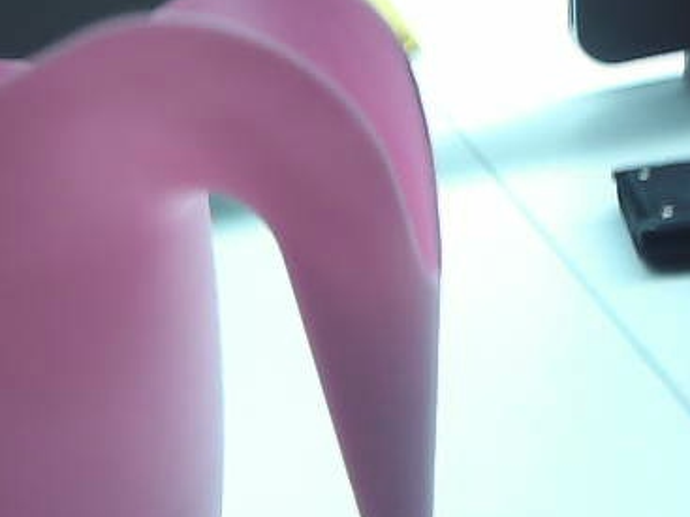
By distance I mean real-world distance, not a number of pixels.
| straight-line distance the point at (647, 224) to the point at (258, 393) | 212 mm. |
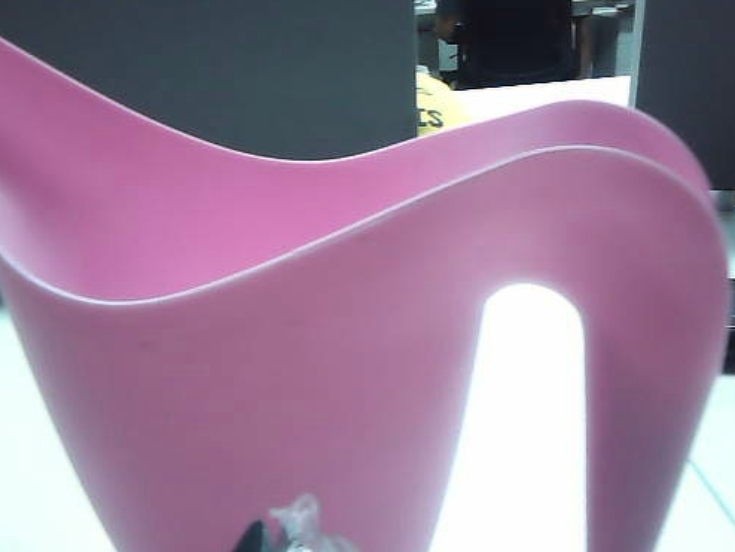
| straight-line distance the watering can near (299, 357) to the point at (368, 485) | 55 mm. |
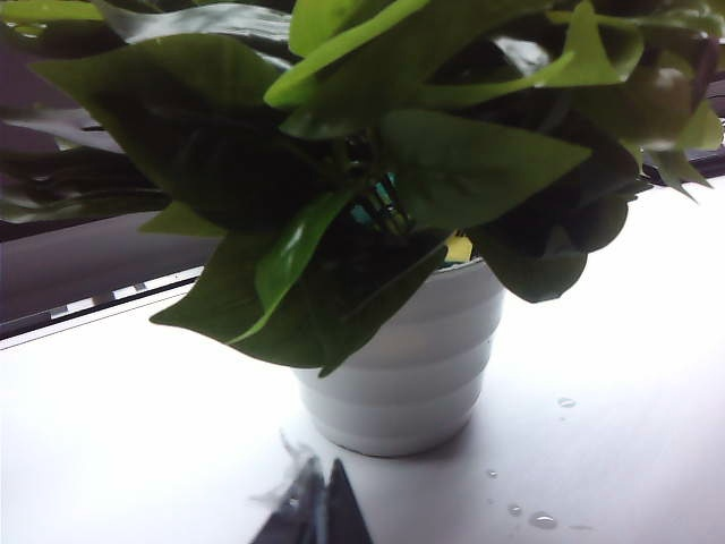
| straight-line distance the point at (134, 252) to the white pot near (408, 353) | 414 mm. |
